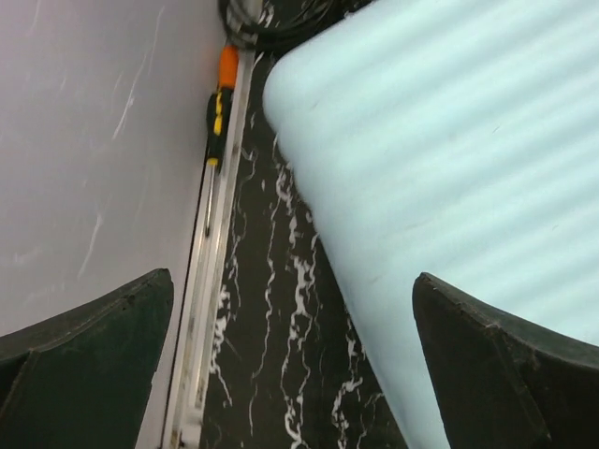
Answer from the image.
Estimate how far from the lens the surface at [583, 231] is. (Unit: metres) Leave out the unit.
0.192
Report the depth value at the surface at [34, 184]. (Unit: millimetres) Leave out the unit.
297
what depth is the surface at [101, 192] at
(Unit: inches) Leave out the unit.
14.4
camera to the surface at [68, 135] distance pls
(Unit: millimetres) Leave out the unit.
324
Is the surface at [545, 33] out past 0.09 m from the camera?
yes
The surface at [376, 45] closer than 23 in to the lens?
yes
